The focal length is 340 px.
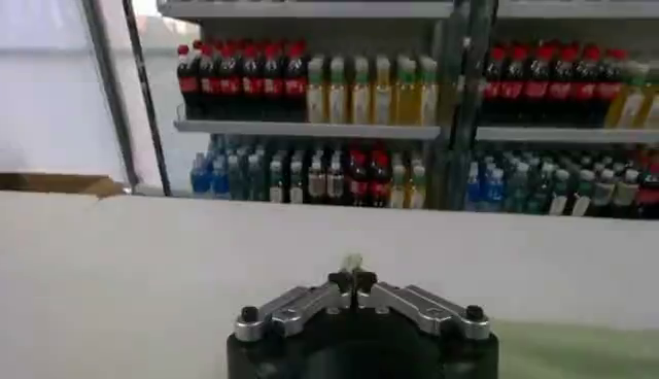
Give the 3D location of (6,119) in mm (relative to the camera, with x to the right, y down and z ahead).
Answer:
(-1822, -417, 1902)

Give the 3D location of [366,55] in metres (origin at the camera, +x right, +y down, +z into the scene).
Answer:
(0.139, -0.543, 1.323)

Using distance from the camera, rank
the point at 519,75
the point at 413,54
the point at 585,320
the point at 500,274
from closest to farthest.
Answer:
1. the point at 585,320
2. the point at 500,274
3. the point at 519,75
4. the point at 413,54

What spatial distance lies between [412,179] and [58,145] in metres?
2.026

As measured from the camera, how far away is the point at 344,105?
44.12 inches

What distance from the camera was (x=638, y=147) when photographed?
1257 mm

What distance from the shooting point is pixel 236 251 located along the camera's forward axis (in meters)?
0.370

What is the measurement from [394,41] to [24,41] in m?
1.853

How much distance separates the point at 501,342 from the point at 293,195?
101.5 cm

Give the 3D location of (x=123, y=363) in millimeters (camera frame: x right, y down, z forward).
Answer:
(-151, 123, 246)

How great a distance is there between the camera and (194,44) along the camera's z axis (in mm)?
1176

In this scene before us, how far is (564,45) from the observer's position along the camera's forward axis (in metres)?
1.140

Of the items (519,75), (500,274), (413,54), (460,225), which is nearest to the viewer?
(500,274)

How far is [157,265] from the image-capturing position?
34.7cm

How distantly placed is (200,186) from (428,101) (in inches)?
33.47

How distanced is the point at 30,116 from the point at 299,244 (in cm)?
228.0

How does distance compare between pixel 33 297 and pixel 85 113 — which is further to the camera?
pixel 85 113

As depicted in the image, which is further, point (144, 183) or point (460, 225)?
point (144, 183)

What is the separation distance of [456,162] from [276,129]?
59.5 cm

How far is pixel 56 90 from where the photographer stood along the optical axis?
181.2 centimetres

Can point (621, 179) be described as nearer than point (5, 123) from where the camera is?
Yes

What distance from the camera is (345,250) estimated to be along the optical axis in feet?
1.225

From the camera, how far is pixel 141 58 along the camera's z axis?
3.267 ft
